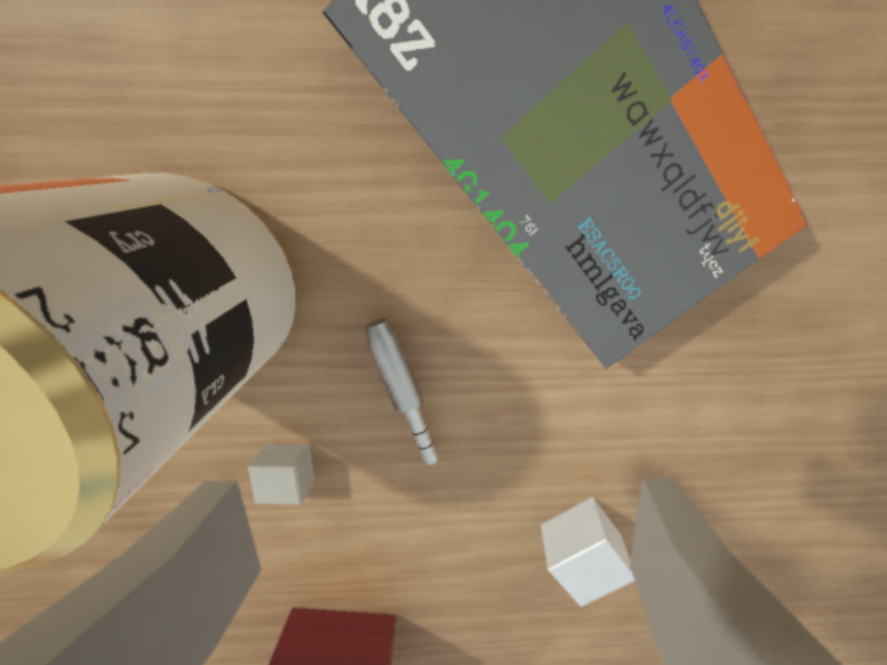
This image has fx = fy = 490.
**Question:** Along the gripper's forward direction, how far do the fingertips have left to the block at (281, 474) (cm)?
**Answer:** 10.1

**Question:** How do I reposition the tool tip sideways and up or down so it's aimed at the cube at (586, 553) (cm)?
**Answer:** 4.7 to the right / 9.8 down

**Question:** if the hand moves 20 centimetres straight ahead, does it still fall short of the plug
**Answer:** No

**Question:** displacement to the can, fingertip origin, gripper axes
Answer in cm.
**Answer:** 6.5 to the left / 2.6 up / 2.4 forward

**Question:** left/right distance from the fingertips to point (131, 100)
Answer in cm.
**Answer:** 10.8 to the left

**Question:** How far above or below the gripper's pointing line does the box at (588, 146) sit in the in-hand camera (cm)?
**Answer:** 6.2 up

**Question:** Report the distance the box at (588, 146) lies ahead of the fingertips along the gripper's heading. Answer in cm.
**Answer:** 9.9

